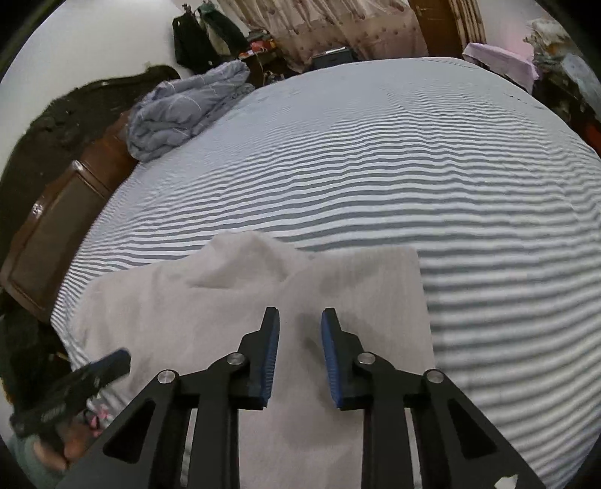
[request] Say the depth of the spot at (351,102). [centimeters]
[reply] About 47 centimeters
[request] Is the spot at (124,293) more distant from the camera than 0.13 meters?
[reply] Yes
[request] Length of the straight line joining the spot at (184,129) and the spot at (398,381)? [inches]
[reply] About 44 inches
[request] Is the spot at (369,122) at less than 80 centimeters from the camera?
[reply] Yes
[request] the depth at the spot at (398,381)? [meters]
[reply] About 0.06 meters
